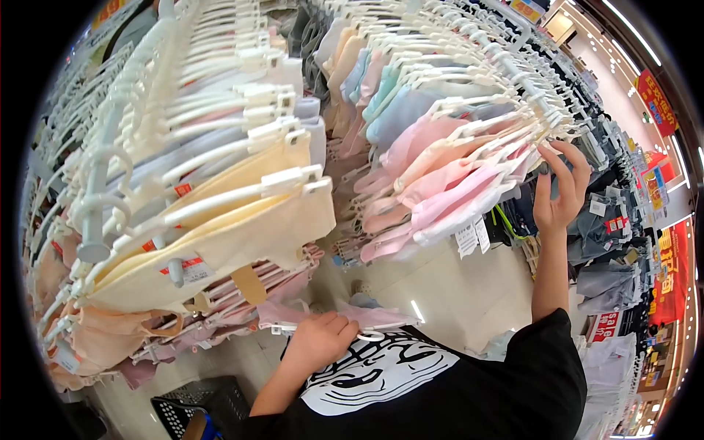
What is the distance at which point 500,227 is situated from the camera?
1.234 metres

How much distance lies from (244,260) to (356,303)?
2.161 feet

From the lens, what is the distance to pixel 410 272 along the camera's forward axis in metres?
1.461

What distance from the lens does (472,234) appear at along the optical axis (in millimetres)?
334

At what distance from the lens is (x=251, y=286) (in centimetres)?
24.5

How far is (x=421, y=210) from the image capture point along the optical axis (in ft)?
0.670

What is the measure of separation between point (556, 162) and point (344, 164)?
0.499m

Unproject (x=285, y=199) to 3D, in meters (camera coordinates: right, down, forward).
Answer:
(-0.055, -0.025, 0.147)

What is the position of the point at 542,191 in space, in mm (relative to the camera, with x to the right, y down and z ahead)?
(191, -48, 188)

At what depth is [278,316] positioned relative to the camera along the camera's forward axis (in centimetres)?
32.5

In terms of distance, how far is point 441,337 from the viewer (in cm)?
156.3

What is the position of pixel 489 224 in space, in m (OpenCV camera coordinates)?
(0.783, -0.073, 1.297)

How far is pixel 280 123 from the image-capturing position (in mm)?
136

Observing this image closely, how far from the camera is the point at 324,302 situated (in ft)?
3.999
